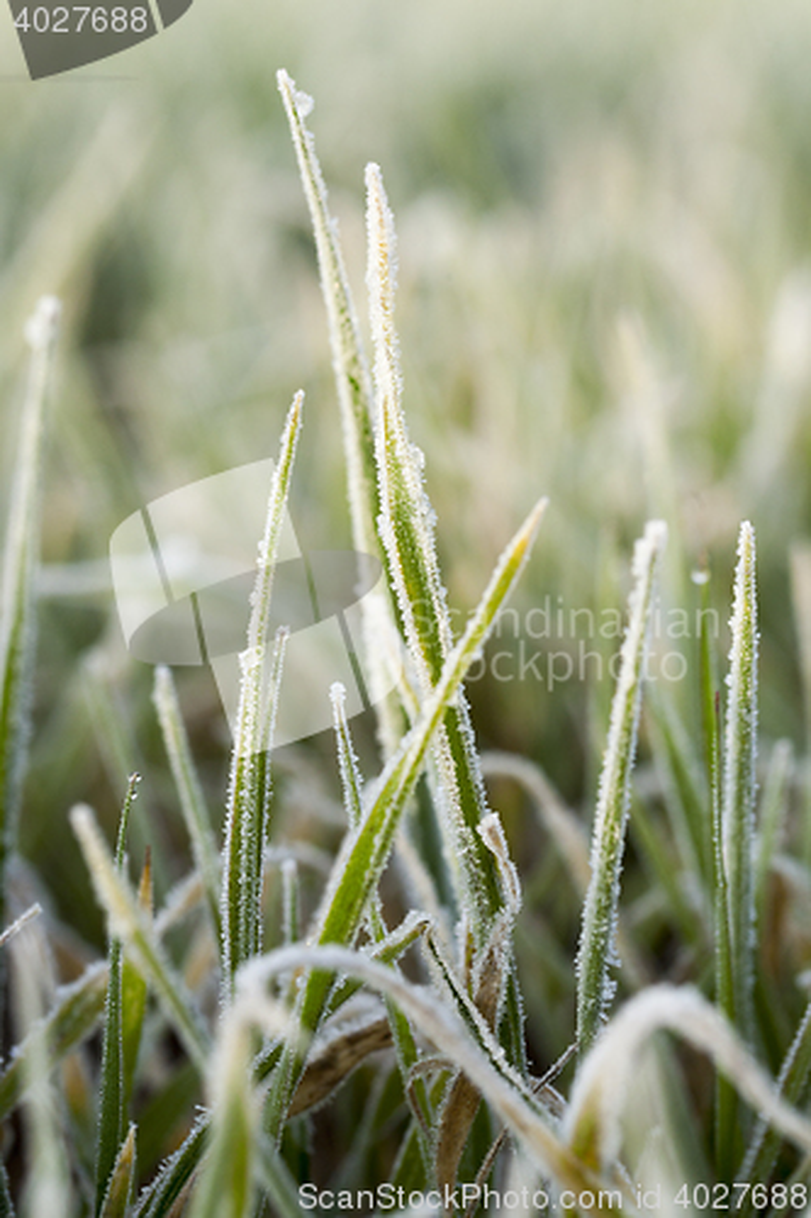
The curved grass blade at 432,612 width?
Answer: About 0.4 centimetres.
